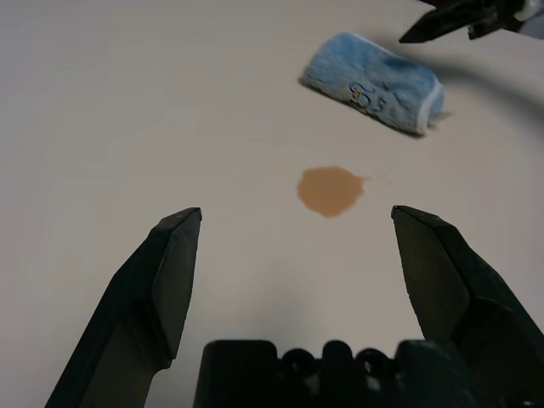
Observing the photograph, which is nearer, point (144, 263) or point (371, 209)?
point (144, 263)

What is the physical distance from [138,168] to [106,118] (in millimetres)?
68

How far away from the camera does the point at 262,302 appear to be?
0.682 feet

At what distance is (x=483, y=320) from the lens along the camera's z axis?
76 mm

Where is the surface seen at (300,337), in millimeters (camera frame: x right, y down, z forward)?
(17, 78, 197)

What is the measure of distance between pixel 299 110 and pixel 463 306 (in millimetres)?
304

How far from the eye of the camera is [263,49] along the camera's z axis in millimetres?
427

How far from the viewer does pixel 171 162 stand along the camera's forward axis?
0.892 ft

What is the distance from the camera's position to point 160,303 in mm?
81

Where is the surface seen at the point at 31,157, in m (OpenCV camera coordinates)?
(-0.179, -0.036, 0.248)

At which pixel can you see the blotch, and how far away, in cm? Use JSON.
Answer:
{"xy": [331, 189], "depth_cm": 28.5}

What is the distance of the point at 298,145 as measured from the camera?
316 mm

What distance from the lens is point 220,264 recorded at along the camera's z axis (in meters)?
0.219

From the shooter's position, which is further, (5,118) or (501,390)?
(5,118)

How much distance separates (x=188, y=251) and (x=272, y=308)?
116 millimetres

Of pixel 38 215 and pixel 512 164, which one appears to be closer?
pixel 38 215

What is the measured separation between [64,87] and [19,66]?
5.2 centimetres

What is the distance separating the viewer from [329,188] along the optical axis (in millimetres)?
286
